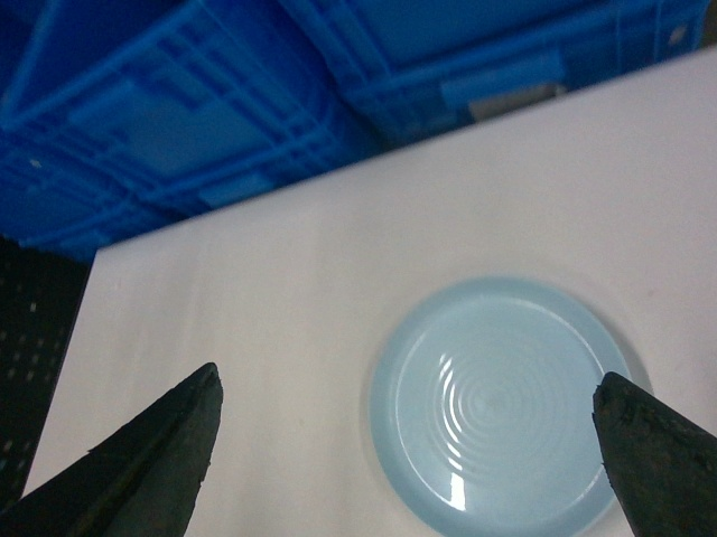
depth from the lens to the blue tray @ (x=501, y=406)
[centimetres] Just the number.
31.8
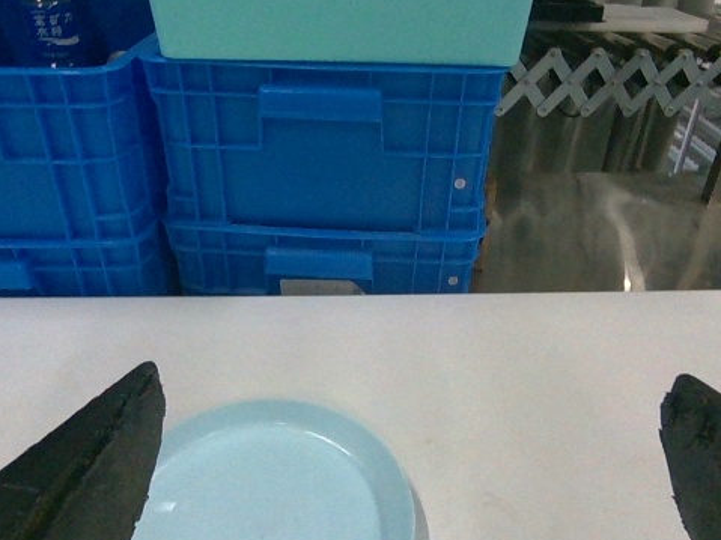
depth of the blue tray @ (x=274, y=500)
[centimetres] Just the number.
37.5
